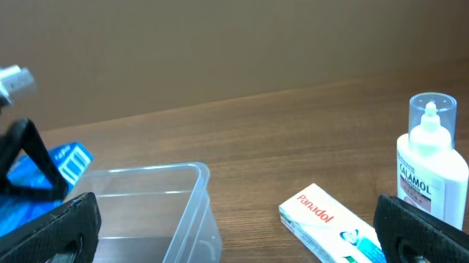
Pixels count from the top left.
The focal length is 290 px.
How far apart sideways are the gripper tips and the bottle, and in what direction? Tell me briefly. I'd say 0.140 m right.
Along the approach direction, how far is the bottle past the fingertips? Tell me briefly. Estimated 0.100 m.
